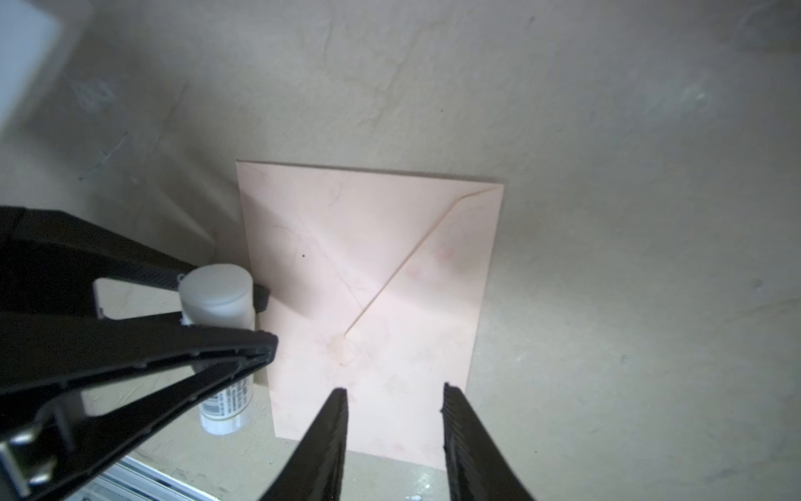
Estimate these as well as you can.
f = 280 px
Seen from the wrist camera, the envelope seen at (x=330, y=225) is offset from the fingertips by 27 millimetres left.
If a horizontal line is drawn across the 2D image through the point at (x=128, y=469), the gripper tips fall above it.
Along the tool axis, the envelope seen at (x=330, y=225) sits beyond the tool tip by 51 millimetres.
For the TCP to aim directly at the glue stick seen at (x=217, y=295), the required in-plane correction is 65 millimetres left and 25 millimetres up.
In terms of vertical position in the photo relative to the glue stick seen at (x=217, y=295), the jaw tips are further down.
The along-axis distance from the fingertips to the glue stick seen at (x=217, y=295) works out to 25 millimetres.
